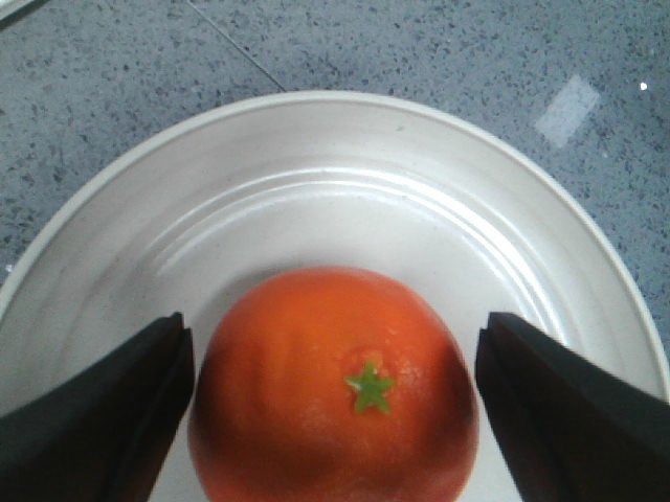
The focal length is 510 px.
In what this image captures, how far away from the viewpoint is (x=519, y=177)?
176 millimetres

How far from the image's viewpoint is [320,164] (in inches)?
6.98

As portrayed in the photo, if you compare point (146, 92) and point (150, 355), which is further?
point (146, 92)

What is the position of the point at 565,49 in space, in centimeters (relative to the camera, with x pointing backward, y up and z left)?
(-22.5, 7.7, -10.0)

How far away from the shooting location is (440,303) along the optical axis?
0.182 meters

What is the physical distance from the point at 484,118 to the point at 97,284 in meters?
0.154

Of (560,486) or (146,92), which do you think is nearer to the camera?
(560,486)

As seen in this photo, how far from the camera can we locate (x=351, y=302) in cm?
11.8

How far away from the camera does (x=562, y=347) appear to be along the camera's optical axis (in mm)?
91

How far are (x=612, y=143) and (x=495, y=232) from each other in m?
0.077

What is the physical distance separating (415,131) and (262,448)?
0.112m

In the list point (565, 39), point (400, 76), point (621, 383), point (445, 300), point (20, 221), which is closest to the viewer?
point (621, 383)

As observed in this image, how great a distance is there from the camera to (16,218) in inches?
6.25

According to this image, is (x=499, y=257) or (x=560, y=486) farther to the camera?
(x=499, y=257)

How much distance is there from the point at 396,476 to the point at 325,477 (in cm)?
1.4

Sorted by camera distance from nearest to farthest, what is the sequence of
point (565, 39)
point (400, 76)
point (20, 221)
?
point (20, 221) < point (400, 76) < point (565, 39)

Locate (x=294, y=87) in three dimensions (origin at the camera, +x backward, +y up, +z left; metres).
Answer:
(-0.192, 0.053, 0.015)

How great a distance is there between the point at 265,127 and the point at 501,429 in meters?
0.107

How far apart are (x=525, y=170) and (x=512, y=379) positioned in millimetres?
94

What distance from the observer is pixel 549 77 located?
0.718 feet

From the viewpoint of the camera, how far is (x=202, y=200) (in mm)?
167

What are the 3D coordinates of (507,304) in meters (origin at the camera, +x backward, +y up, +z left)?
(-0.183, -0.027, -0.061)

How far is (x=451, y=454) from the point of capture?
11.0cm
